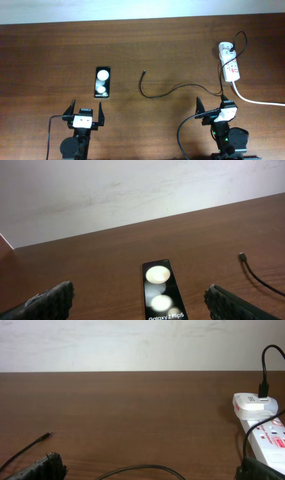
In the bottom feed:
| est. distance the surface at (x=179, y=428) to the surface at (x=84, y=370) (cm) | 44.0 |
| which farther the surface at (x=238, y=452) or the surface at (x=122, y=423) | surface at (x=122, y=423) |
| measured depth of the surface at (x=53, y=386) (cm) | 58.7 |
